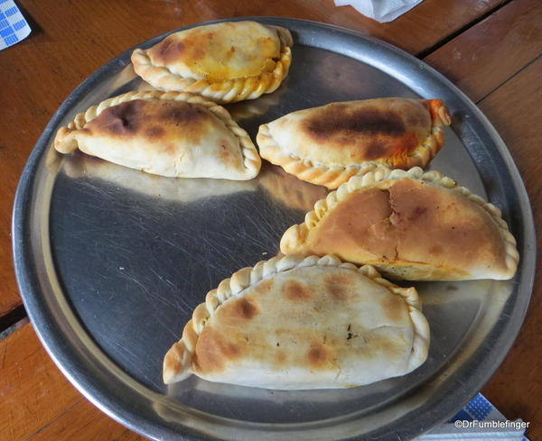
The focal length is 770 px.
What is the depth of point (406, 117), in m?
0.502
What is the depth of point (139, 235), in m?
0.491
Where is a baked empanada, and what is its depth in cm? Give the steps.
Position in the image: (303, 328)
Endpoints: (169, 350), (425, 319)
Size in pixels = sqrt((425 - 169)**2 + (350 - 319)**2) = 258 px
True size ~ 14.3 cm
Distance from the camera = focal length * true size / size in pixels = 770 * 14.3 / 258 = 42.7 cm
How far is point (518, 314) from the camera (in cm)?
46.0
